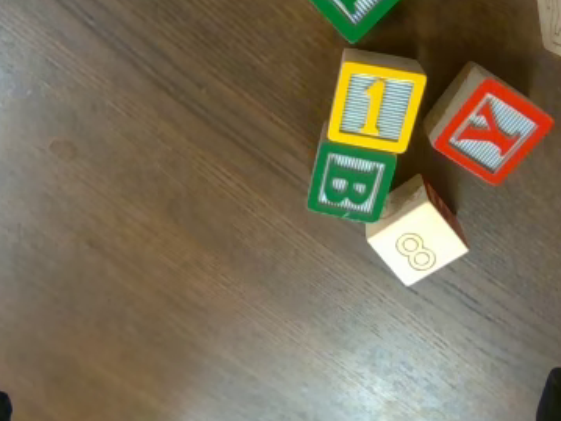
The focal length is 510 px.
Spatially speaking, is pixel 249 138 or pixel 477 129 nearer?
pixel 477 129

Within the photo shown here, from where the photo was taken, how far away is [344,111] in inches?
7.51

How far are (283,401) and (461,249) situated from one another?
0.503 feet

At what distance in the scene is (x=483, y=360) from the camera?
0.27 meters

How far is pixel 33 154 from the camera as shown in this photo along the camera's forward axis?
0.820 ft

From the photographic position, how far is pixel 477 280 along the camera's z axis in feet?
0.81

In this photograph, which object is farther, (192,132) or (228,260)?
(228,260)

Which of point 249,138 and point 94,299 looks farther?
point 94,299

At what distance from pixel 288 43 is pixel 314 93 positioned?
0.92 inches

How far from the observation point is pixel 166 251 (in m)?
0.27

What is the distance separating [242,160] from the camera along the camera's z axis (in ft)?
0.78

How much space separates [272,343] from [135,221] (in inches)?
3.98

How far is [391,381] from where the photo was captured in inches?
11.10

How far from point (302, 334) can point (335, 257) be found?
0.05m

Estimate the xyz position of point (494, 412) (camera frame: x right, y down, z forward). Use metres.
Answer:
(0.119, 0.112, 0.282)

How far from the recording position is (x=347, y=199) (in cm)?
20.5

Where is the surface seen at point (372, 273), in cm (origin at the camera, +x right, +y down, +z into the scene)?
(4.6, 3.1, 25.4)

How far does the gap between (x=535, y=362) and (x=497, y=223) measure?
3.36 inches

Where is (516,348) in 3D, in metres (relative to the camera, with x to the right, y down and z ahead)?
(0.121, 0.071, 0.262)

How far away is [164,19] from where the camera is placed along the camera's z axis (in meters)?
0.21

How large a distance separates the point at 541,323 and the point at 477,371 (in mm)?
42

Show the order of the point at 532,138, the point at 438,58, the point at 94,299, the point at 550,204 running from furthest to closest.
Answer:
the point at 94,299
the point at 550,204
the point at 438,58
the point at 532,138

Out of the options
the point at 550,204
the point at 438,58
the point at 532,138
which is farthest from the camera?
the point at 550,204
